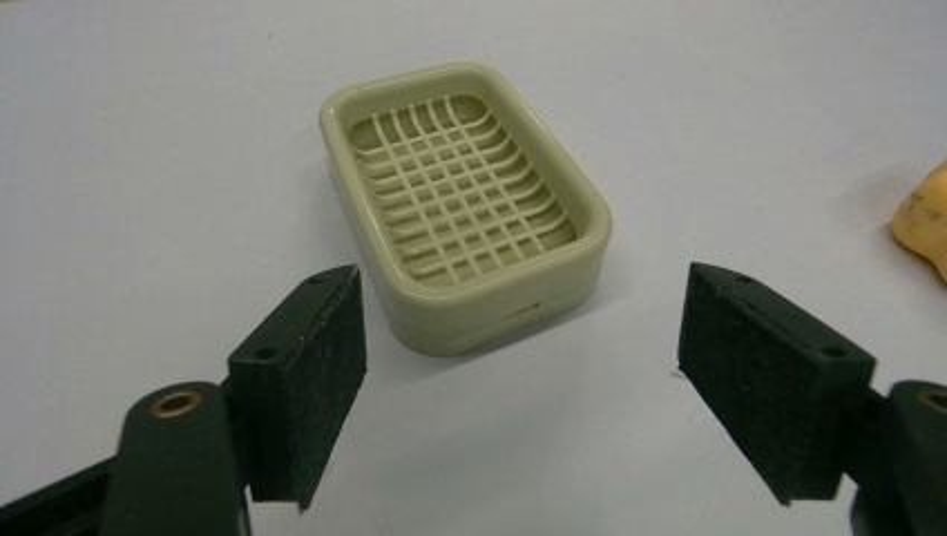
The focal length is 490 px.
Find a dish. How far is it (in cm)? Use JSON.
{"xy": [465, 202], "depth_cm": 19.5}
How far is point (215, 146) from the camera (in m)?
0.235
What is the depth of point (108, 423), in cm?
15.8
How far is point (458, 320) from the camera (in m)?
0.159
